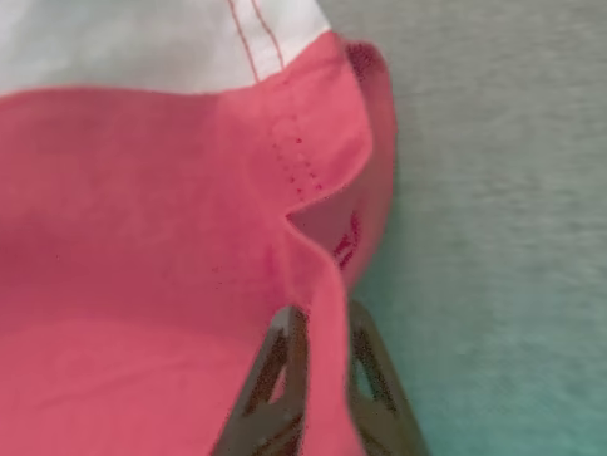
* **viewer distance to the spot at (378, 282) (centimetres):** 11
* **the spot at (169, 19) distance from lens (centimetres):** 13
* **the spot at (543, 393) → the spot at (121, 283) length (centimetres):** 8
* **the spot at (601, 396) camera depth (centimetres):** 9
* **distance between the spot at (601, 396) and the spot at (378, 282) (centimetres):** 4
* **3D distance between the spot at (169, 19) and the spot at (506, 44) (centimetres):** 7
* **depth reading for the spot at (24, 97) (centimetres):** 12
